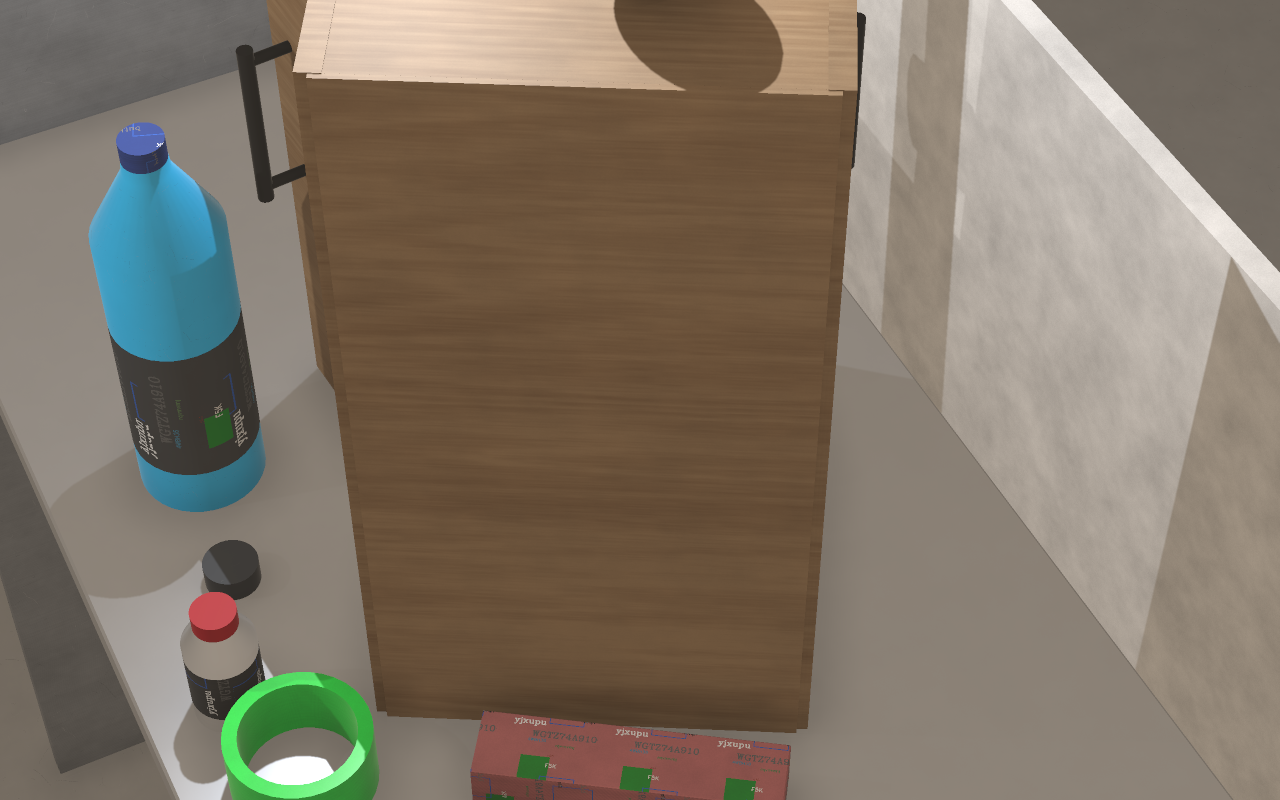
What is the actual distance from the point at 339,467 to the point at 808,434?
0.482 metres

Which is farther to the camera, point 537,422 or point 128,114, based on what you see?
point 128,114

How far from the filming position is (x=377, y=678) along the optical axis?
5.626 feet

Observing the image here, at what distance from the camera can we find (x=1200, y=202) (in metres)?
1.803

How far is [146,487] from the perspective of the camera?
1865 mm

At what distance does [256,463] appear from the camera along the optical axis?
1.859m

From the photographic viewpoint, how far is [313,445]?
1.894m

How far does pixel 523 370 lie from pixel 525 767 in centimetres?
30.9

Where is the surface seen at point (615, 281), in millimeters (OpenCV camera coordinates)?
(-13, -63, 1424)

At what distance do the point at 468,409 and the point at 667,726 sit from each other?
32.5 cm

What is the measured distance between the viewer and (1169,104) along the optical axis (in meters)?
3.349

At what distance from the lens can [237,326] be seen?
1.762m

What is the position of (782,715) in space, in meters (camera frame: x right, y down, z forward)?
(0.092, 0.203, 1.716)

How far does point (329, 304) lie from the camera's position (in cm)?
145.4

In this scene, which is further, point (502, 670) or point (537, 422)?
point (502, 670)

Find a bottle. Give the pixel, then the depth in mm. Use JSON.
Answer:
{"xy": [219, 657], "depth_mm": 1677}

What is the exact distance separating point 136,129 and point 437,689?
40.2cm

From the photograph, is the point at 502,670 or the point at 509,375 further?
the point at 502,670
